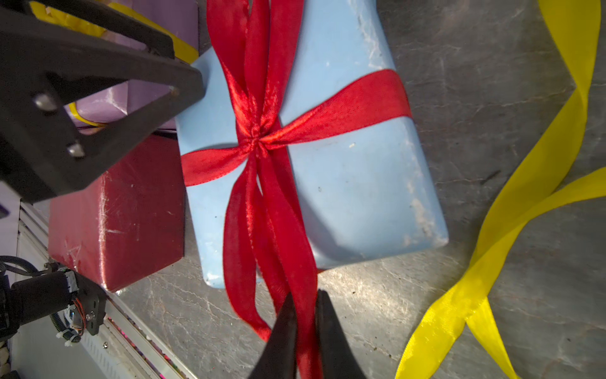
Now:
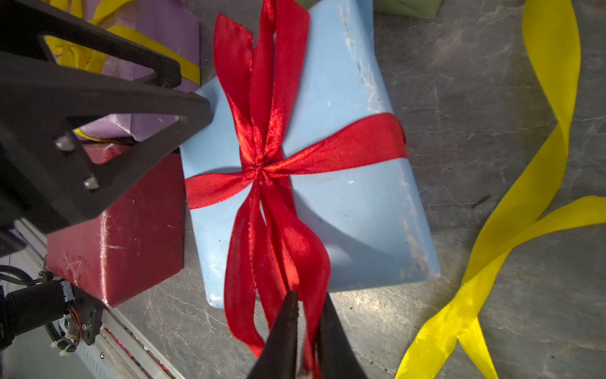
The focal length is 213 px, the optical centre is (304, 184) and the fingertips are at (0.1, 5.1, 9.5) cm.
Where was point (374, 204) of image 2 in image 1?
[376, 168]
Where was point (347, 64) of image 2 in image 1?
[347, 20]
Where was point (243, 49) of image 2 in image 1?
[238, 15]
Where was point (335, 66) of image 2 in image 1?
[335, 22]
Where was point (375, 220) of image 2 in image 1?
[378, 185]
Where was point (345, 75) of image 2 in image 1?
[345, 31]
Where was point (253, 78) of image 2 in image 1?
[248, 44]
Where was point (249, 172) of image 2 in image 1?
[245, 145]
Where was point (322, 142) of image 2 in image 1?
[320, 106]
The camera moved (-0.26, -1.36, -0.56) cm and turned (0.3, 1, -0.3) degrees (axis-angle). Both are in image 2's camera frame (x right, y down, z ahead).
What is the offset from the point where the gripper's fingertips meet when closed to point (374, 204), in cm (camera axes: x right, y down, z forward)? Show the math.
In image 1: (376, 168)
Lens distortion: small
Corrected for the turn = (376, 168) rotated by (-0.3, -1, 0.3) degrees = (372, 170)
Shift in y = 170 − 204 = -34 px
Pixels from centre = 170 − 184 = -14 px
Depth = (focal length × move down − pixels from centre × move ahead) / shift = (213 × (-1.36) − (-14) × (-0.56)) / (-34) = (-289.68 − 7.84) / (-34) = -297.52 / (-34) = 8.8 cm
Right of the camera = (x − centre x) × depth / focal length = (374 − 304) × 8.8 / 213 = 2.9 cm
Down from the camera = (y − centre y) × depth / focal length = (204 − 184) × 8.8 / 213 = 0.8 cm
Offset = (right, down, depth) − fingertips = (2.9, 0.8, 8.8) − (0.1, 5.1, 9.5) = (2.8, -4.3, -0.7) cm
Between the fingers? no
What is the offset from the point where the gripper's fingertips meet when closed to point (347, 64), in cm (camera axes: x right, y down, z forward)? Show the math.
In image 1: (347, 20)
Lens distortion: small
Corrected for the turn = (347, 20) rotated by (-0.3, -1, 0.3) degrees = (344, 23)
Shift in y = 23 − 64 = -41 px
Pixels from centre = 23 − 184 = -161 px
Depth = (focal length × move down − pixels from centre × move ahead) / shift = (213 × (-1.36) − (-161) × (-0.56)) / (-41) = (-289.68 − 90.16) / (-41) = -379.84 / (-41) = 9.3 cm
Right of the camera ≈ 1.9 cm
Down from the camera ≈ -4.8 cm
Offset = (right, down, depth) − fingertips = (1.9, -4.8, 9.3) − (0.1, 5.1, 9.5) = (1.8, -9.9, -0.2) cm
Between the fingers? no
